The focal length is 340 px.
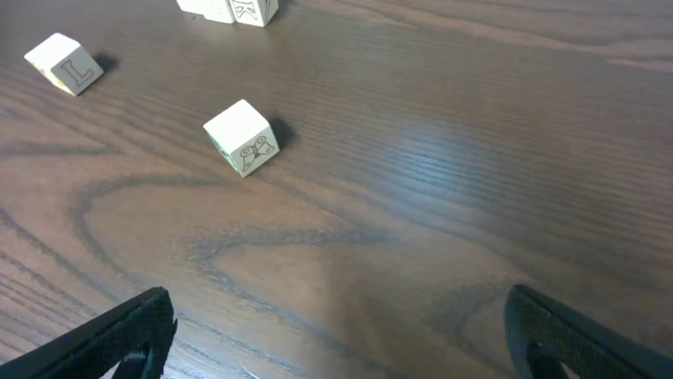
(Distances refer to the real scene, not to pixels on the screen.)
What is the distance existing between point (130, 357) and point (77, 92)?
0.27 metres

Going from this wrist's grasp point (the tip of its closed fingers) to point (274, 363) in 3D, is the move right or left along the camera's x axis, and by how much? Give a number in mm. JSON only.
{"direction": "left", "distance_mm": 29}

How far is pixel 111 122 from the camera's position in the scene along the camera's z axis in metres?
0.25

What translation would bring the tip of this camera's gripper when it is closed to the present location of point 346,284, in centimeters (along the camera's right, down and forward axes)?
(0.7, 1.7, 8.9)

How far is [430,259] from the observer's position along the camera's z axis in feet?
0.61

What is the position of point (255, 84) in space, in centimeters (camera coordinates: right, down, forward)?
(-6.0, -7.8, 26.0)

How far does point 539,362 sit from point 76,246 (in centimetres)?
24.2

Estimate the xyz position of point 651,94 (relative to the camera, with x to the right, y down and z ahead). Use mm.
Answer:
(214, -63, 228)

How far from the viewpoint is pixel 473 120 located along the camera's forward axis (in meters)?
0.23

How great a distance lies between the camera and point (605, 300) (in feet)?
0.56

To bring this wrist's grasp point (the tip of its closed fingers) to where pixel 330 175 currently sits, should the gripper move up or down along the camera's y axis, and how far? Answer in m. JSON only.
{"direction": "up", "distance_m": 0.043}

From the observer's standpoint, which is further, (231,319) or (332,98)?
(332,98)

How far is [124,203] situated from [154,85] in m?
0.10

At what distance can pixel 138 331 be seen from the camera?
83 mm

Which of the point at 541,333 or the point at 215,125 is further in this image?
the point at 215,125

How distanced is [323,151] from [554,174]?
143 mm

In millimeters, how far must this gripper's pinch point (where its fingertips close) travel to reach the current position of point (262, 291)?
101

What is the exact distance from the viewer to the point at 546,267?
180 millimetres

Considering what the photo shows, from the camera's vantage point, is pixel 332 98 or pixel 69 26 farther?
pixel 69 26

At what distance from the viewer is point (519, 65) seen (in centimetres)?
24.9

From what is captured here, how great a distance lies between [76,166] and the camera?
23.5cm

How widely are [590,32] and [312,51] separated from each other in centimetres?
21.5

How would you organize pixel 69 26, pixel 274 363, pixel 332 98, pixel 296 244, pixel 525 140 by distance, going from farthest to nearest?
1. pixel 69 26
2. pixel 332 98
3. pixel 525 140
4. pixel 296 244
5. pixel 274 363

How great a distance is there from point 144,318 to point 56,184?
0.20 meters

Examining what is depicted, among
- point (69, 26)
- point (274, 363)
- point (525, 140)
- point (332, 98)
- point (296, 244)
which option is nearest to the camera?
point (274, 363)

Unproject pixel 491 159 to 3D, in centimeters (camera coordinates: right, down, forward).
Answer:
(9.9, -1.8, 21.3)

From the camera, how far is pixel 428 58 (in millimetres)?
259
